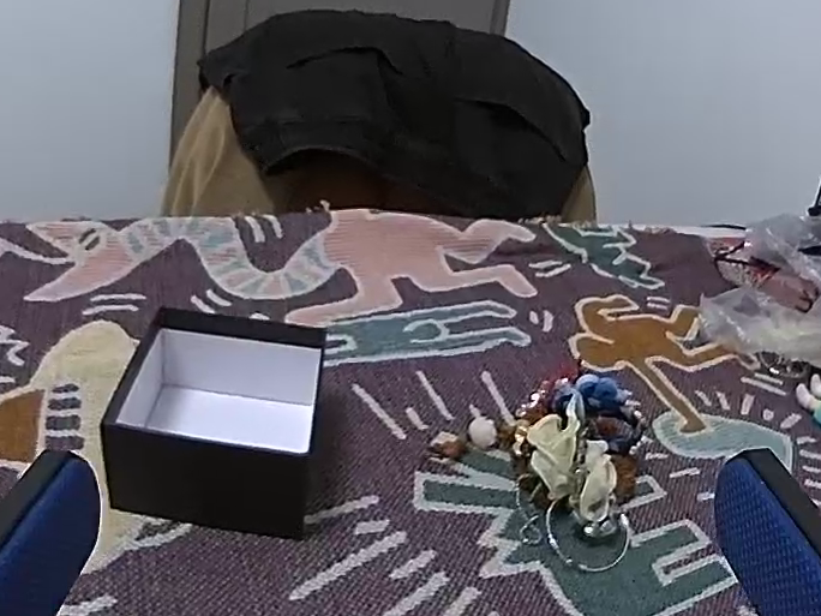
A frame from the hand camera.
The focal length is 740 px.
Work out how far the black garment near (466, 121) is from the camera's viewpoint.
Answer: About 87.7 cm
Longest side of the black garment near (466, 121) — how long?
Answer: About 48.6 cm
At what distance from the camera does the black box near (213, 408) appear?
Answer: About 43.3 cm
